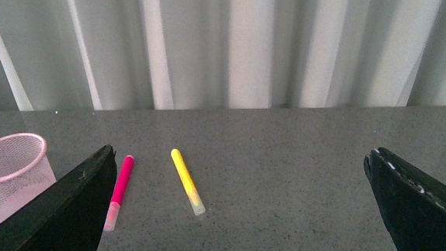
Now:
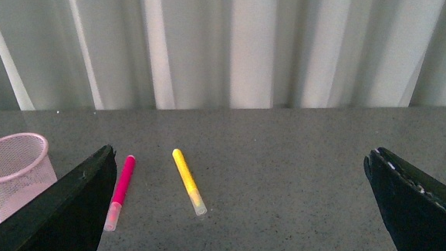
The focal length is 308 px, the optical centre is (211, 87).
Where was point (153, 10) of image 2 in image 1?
[151, 10]
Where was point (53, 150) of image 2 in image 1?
[52, 151]
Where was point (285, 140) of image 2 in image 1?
[283, 139]
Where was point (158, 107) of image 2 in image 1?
[157, 108]
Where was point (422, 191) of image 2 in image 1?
on the gripper
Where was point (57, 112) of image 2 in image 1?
[56, 112]
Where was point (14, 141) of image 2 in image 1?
[12, 142]
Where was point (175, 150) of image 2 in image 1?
[174, 150]
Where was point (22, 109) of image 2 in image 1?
[21, 109]
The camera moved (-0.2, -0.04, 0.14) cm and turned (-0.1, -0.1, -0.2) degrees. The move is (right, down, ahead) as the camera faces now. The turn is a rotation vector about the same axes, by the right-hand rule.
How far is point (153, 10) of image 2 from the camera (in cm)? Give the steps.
Same point in image 1: (151, 10)
Lens distortion: small
With the camera's turn undone = (151, 10) rotated by (0.1, 0.1, 0.2) degrees = (152, 9)
Shift in x = 152 − 153 = -1 px, too small to triangulate
Estimated depth ≈ 55.7 cm
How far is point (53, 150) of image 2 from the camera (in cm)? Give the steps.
Same point in image 1: (52, 151)
Lens distortion: small
With the camera's turn undone = (52, 151) rotated by (0.1, 0.1, 0.2) degrees = (53, 150)
Shift in x = 53 − 53 = 0 px, too small to triangulate
Estimated depth ≈ 54.7 cm
